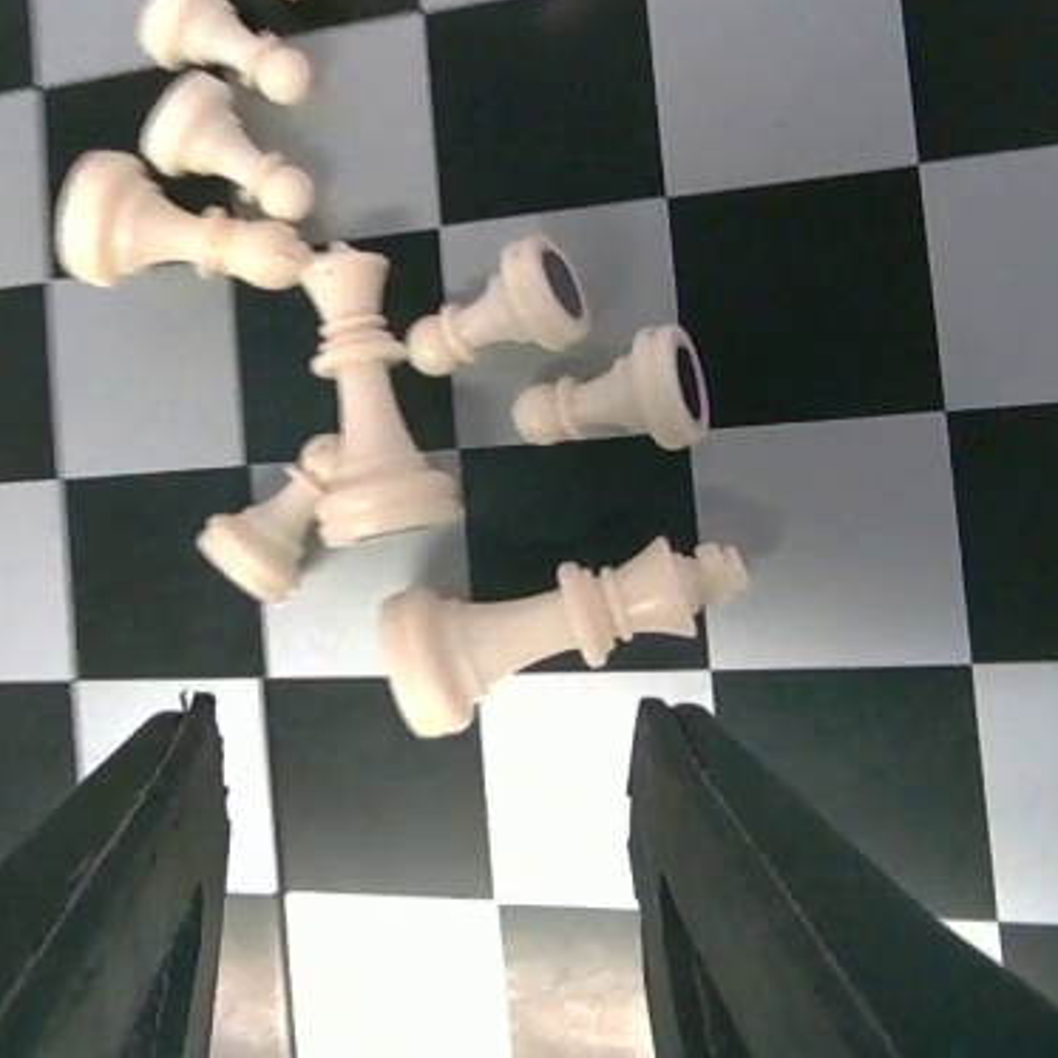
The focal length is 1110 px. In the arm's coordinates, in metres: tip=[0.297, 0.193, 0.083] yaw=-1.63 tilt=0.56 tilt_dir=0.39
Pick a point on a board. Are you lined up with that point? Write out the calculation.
Board: at (792, 7)
Where the gripper would land: (520, 661)
Offset right in the image ≈ 0.035 m
Offset up in the image ≈ 0.084 m
Image right, in the arm's axes = (cos(yaw), sin(yaw)) = (cos(-1.63), sin(-1.63)) = (-0.059, -0.998)
Image up, in the arm's axes = (-sin(yaw), cos(yaw)) = (0.998, -0.059)
Move = offset right · image right + offset up · image up = 0.035 · (-0.059, -0.998) + 0.084 · (0.998, -0.059) = (0.082, -0.040) m
New position = tip + move = (0.297, 0.193) + (0.082, -0.040) = (0.379, 0.153) m
Length of the move = √(0.082² + (-0.040)²) = 0.091 m
Lined up (within 0.02 m)? 0.091 ≥ 0.02, so no
